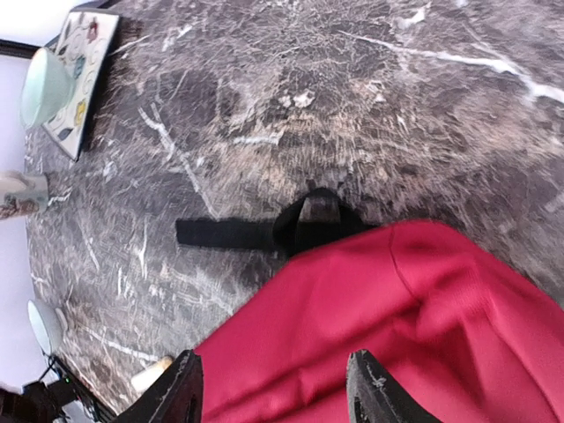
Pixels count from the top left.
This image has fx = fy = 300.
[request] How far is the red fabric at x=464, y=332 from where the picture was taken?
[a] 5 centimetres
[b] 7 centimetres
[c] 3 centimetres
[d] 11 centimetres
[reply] d
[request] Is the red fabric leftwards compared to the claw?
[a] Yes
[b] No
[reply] b
